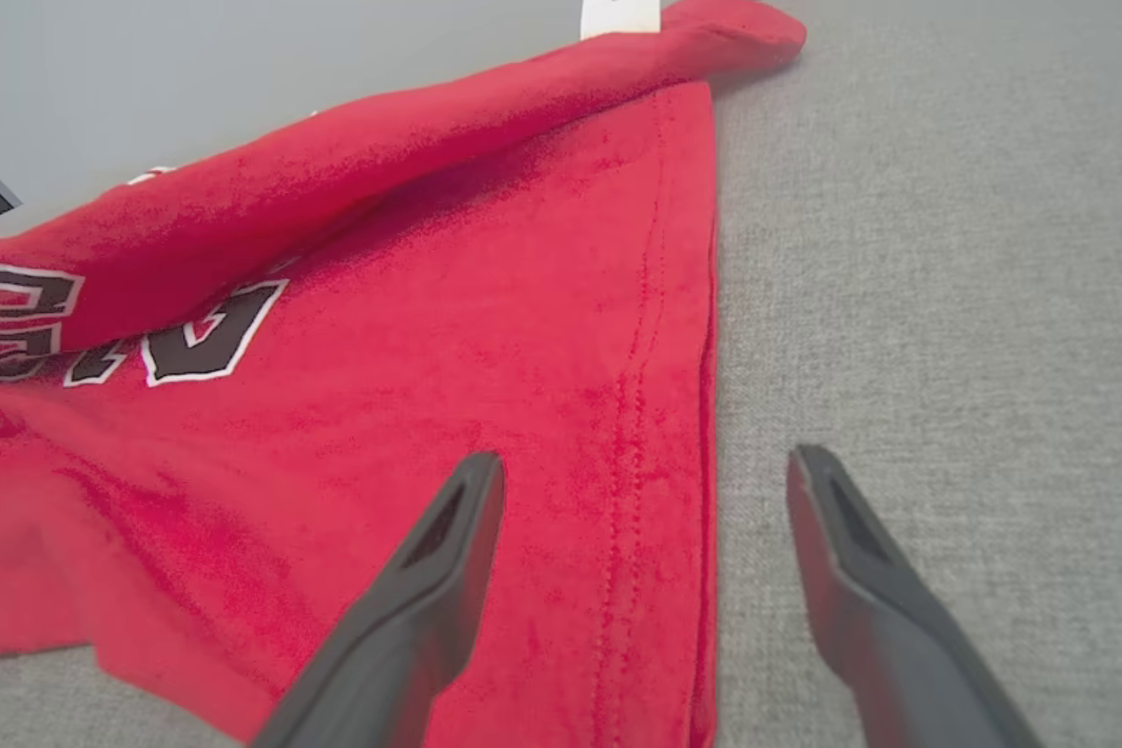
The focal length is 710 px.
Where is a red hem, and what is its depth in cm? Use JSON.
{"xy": [650, 507], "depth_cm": 12.5}
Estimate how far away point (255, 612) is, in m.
0.137
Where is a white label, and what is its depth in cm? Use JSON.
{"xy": [623, 5], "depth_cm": 21.9}
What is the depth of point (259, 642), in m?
0.131
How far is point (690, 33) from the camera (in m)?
0.215
